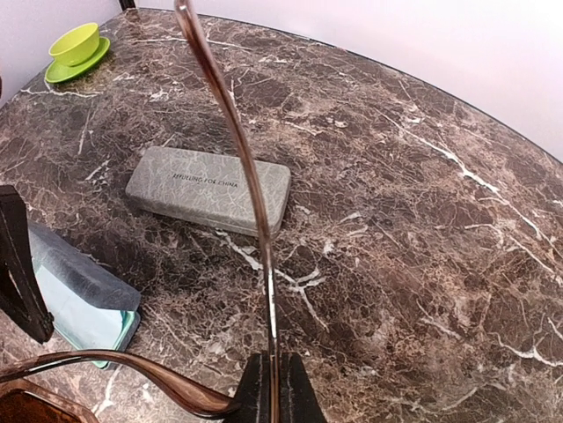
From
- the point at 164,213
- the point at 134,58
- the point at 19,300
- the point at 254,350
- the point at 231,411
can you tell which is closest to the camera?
the point at 231,411

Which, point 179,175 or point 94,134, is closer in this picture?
point 179,175

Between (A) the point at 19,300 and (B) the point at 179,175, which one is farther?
(B) the point at 179,175

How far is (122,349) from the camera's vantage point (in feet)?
0.76

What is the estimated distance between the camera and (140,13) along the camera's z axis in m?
0.57

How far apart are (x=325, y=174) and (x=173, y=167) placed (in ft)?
0.53

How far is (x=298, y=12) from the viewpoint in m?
0.46

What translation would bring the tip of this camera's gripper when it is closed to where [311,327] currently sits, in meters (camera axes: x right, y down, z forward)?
(0.033, 0.047, 0.153)

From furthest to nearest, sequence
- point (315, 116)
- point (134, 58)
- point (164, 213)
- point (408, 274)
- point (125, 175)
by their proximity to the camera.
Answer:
point (134, 58)
point (315, 116)
point (125, 175)
point (164, 213)
point (408, 274)

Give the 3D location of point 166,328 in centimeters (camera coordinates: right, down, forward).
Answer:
(-9.6, 10.5, 24.7)

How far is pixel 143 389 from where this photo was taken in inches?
8.65

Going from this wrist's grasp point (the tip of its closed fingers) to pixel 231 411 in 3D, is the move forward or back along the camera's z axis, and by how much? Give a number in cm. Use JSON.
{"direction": "back", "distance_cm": 3.2}

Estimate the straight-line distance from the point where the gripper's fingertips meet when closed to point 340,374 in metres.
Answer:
0.17

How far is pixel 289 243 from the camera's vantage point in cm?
28.5

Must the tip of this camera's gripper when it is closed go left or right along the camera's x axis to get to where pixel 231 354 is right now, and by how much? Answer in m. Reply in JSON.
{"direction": "left", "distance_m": 0.036}

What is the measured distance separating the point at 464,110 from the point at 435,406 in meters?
0.40

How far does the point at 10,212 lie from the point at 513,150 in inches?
21.60

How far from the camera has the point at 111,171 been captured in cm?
33.5

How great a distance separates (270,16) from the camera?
49.2 cm

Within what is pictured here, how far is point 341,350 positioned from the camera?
236 millimetres

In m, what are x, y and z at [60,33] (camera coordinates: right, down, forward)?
(-0.524, -0.440, 0.523)

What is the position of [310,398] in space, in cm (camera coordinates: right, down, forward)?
(0.9, 4.7, 6.6)

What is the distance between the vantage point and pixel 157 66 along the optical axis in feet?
1.44

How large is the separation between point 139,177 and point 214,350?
182 millimetres

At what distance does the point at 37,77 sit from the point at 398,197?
0.73 m

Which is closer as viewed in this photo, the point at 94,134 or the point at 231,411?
the point at 231,411

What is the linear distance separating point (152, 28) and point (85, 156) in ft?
1.15
